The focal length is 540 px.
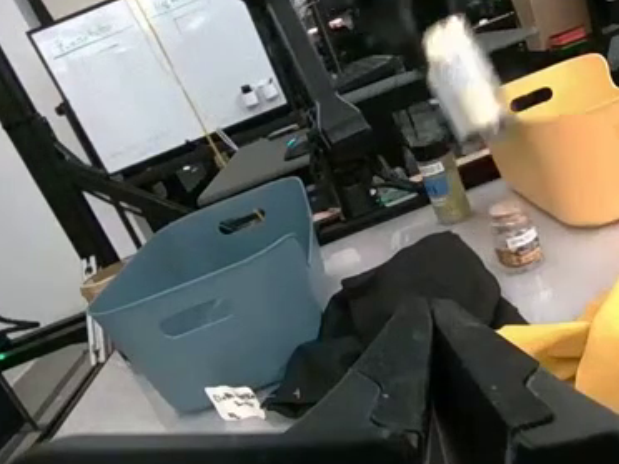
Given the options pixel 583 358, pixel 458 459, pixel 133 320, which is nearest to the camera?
pixel 458 459

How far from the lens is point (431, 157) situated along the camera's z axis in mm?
629

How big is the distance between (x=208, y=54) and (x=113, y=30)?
53.7 centimetres

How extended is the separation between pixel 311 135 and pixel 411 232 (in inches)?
7.24

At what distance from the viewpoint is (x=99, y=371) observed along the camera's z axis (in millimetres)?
679

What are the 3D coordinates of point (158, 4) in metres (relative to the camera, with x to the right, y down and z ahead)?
(-0.824, -1.273, 3.127)

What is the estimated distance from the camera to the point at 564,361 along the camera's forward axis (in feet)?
0.976

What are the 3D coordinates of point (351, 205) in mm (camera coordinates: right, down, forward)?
(62, -38, 760)

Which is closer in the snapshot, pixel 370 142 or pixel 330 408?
pixel 330 408

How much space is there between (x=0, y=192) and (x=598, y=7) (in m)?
2.933

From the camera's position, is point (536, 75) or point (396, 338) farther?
point (536, 75)

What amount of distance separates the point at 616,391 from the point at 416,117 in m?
0.884

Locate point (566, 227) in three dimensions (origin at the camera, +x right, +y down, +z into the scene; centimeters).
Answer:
(26.2, -0.5, 52.0)

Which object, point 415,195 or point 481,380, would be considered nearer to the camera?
point 481,380

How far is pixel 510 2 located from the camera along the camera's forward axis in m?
2.378

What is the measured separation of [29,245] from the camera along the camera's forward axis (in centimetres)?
300.3

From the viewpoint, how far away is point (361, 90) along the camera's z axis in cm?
110.8

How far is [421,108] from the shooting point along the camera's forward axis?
3.560 ft

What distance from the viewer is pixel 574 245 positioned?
48.2cm

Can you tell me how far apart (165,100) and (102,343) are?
2.786 meters

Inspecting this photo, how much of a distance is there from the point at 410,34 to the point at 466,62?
5.8cm

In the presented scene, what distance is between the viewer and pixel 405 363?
0.074m

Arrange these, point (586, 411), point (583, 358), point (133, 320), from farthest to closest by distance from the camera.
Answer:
point (133, 320), point (583, 358), point (586, 411)
